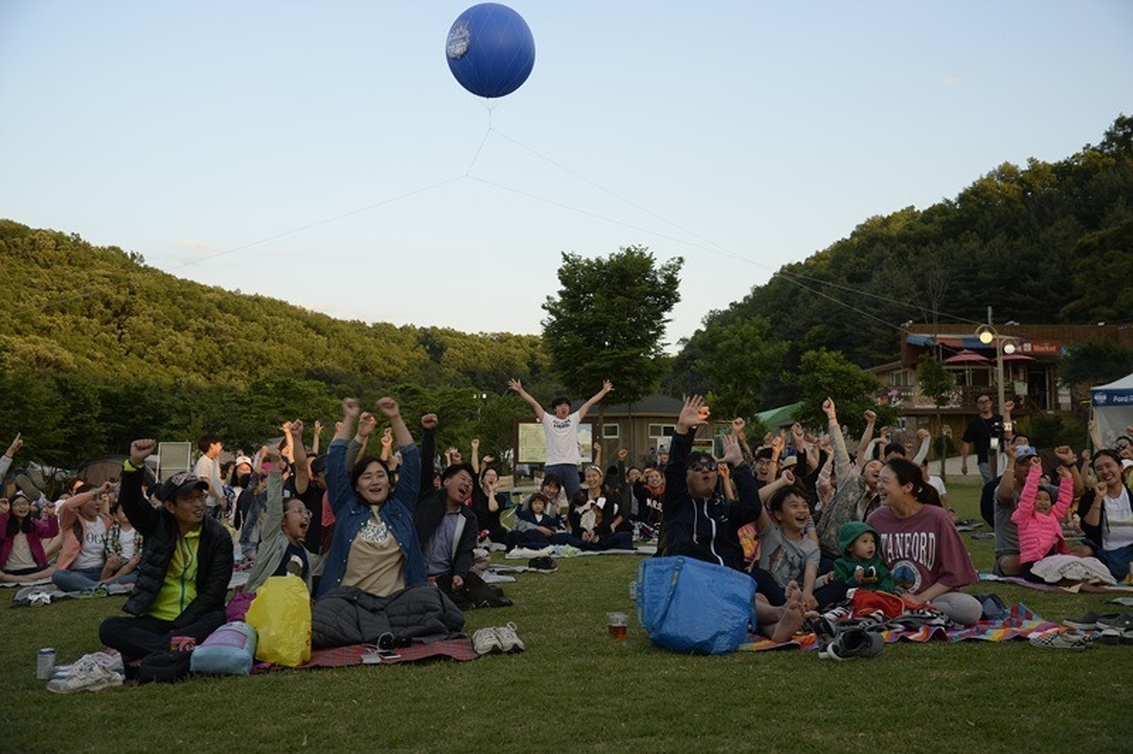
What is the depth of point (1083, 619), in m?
7.271
